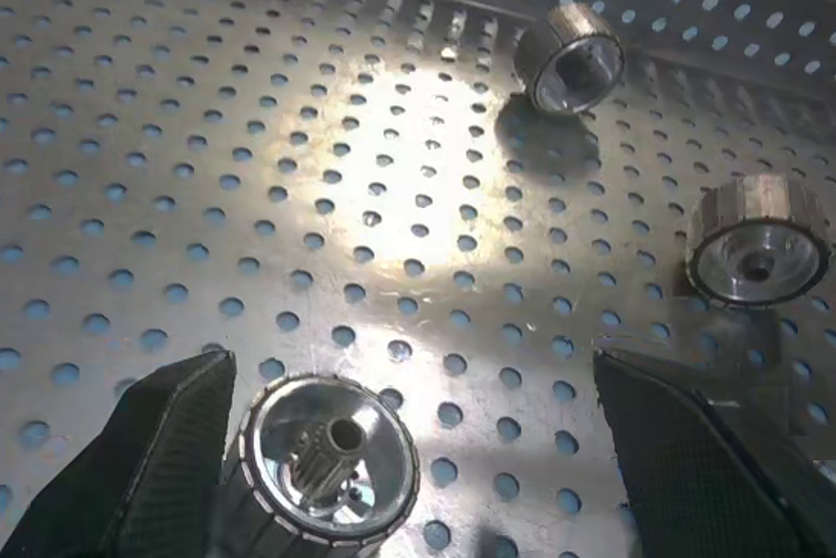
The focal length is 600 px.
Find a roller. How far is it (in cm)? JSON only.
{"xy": [317, 479], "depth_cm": 10.5}
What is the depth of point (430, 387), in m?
0.148
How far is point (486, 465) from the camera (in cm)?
13.8
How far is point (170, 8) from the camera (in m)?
0.234
